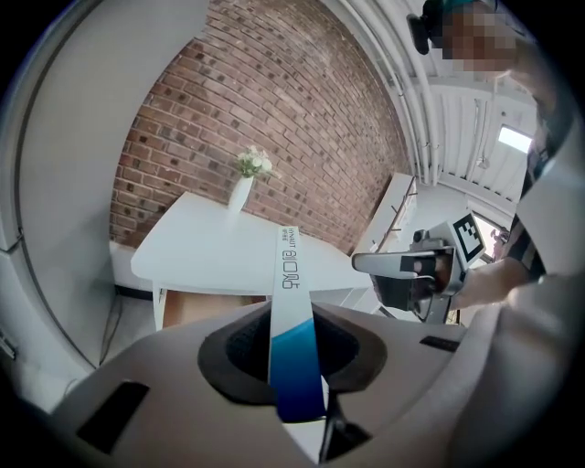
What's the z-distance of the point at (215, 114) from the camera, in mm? 470 mm.
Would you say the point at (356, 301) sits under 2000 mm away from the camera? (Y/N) Y.
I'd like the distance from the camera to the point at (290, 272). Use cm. The camera is 10.2 cm from the point at (290, 272).
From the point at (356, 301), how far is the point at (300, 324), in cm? Estimated: 101.3 cm.
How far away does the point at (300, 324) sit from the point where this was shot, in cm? It's about 7.1 cm away.
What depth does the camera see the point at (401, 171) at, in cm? Roughly 164.6 cm.
